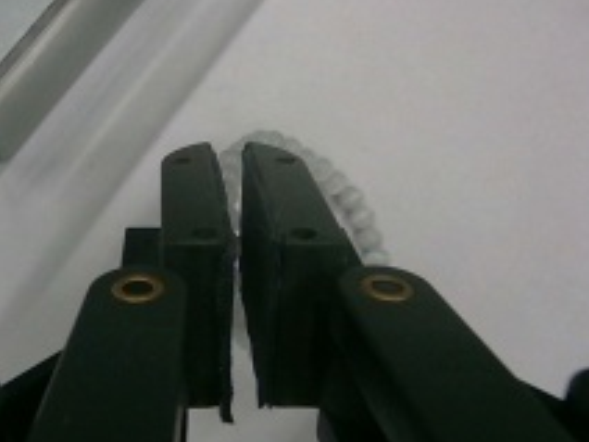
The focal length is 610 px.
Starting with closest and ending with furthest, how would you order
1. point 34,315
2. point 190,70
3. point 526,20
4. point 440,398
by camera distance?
point 440,398 → point 34,315 → point 190,70 → point 526,20

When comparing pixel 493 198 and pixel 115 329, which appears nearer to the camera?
pixel 115 329

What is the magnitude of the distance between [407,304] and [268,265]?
0.022m

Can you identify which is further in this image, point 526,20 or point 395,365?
point 526,20

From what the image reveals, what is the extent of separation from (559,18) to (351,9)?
6.2 cm

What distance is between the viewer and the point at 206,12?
0.167 metres

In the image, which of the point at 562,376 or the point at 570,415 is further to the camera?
the point at 562,376

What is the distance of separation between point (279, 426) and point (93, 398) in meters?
0.096

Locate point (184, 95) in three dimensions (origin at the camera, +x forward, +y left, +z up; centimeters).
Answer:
(16.0, 3.0, 3.4)

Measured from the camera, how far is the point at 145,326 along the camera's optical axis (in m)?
0.070

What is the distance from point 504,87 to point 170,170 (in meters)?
0.112

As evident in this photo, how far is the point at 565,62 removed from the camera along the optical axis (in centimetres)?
18.8

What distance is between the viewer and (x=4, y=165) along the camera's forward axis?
14.5 cm

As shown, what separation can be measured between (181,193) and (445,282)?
8.9 centimetres

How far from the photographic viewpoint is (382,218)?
165 millimetres

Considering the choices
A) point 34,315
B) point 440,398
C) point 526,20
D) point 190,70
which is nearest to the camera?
point 440,398

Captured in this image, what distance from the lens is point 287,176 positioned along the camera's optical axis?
10.6 cm

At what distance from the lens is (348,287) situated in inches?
3.19

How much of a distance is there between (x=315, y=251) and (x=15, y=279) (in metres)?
0.089

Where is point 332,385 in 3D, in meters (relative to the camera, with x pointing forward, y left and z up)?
(0.087, -0.005, -0.023)

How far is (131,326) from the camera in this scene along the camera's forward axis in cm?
7.0

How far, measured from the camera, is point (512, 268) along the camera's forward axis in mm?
170

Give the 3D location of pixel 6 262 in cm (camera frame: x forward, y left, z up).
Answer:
(14.0, 7.1, -1.0)
